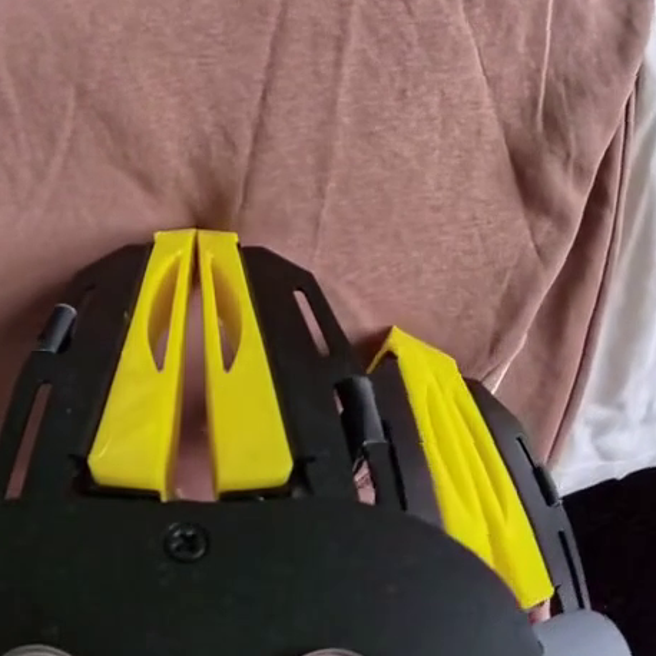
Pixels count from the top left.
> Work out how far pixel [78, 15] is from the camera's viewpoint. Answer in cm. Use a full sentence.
The estimated depth of pixel [78, 15] from the camera is 9.7cm.
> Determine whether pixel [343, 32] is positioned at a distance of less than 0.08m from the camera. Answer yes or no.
No.
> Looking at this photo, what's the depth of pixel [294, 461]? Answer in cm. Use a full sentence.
The camera is separated from pixel [294, 461] by 7.2cm.
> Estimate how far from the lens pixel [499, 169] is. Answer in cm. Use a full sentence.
Seen from the camera, pixel [499, 169] lies at a depth of 16.3cm.
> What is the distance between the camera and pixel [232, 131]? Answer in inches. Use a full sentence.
The z-distance from the camera to pixel [232, 131] is 5.0in.
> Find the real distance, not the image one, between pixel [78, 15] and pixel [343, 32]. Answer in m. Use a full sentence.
Pixel [78, 15] and pixel [343, 32] sit about 0.105m from each other.
